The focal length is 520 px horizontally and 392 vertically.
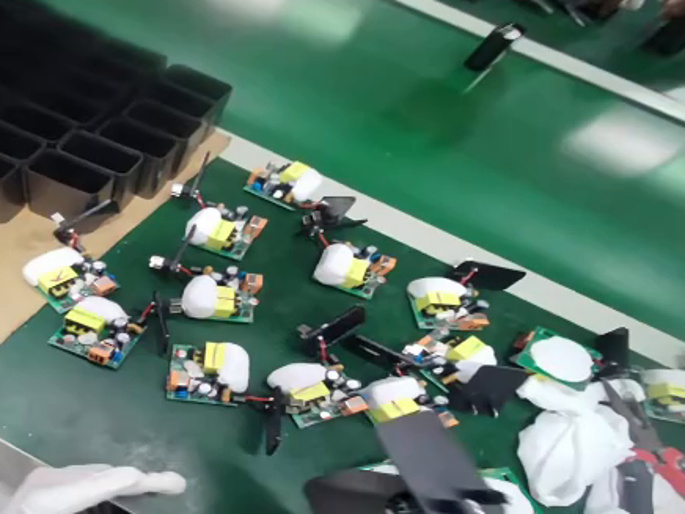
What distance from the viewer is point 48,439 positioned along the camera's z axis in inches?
10.00

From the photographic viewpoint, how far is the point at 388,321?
43.8 centimetres

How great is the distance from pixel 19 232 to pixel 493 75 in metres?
1.232

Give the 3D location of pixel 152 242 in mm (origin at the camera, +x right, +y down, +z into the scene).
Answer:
(-137, -18, 381)

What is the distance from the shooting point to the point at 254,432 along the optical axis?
0.324m

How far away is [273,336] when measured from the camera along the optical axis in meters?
0.384

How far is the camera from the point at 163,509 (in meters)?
0.266

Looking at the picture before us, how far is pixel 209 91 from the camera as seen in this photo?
434 millimetres

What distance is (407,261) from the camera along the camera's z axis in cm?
48.4

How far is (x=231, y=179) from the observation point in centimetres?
45.9

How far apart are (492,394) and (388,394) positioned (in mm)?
72

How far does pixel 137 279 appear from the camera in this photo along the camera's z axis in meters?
0.352

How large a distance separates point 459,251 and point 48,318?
342 mm

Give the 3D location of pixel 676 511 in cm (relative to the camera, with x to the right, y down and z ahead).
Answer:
(22.2, 23.9, 43.5)

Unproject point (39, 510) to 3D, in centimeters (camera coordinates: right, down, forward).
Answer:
(-12.2, 14.3, 17.7)
